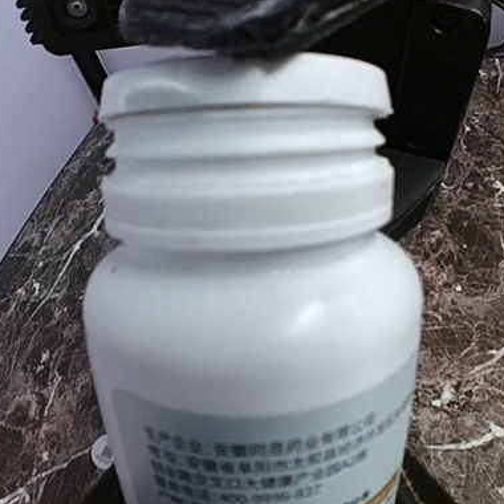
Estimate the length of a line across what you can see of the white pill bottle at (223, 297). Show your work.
Physical span ≈ 4.6 cm
Endpoints: (85, 297), (422, 297)
Apparent span = 422 - 85 = 337 px
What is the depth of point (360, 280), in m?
0.054
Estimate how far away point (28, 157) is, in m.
0.642
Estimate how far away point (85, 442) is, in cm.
32.5
